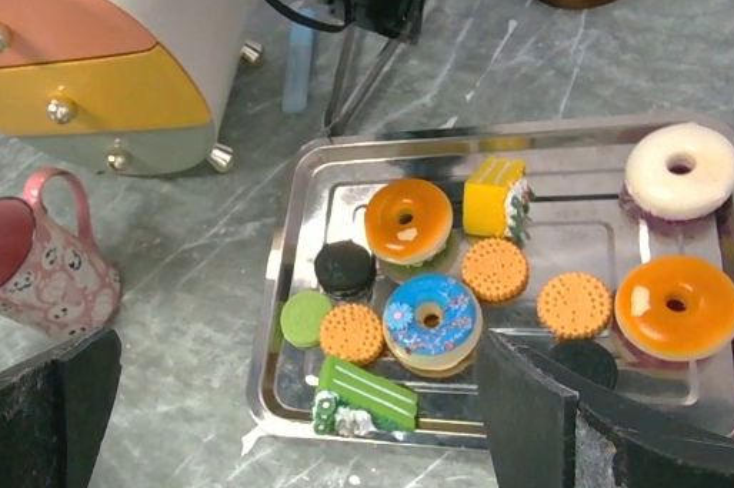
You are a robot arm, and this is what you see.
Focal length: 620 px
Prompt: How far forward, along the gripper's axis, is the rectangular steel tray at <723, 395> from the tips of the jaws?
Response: 105 mm ahead.

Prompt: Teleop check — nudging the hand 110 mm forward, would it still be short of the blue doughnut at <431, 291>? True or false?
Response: true

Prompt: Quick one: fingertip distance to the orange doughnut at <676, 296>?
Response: It measures 336 mm.

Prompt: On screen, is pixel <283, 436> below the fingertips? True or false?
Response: True.

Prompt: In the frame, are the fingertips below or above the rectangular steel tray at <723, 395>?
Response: The fingertips appear above the rectangular steel tray at <723, 395> in the frame.

